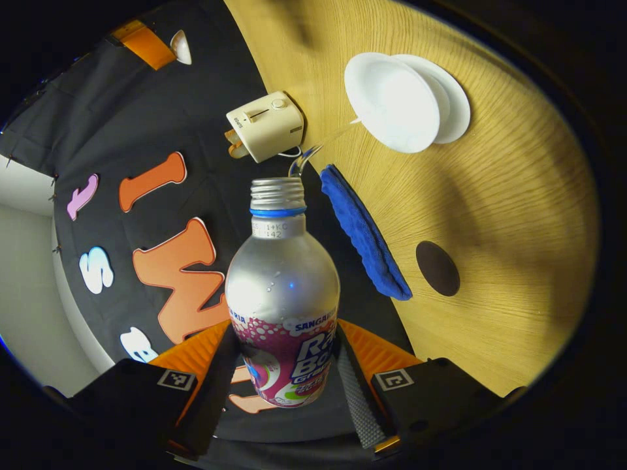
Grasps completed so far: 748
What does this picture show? A gripper with orange and black fingers holds a silver metal bottle in front of a wooden table with white dishes, a toaster, a blue cloth and a dark round disc, beside a black cloth with decorative letters on it.
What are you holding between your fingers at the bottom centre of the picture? A metal drink bottle
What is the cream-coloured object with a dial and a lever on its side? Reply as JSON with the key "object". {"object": "toaster"}
how far between the coaster at (437, 268) and the point at (245, 153) 541mm
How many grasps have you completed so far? I have completed 748 grasps so far.
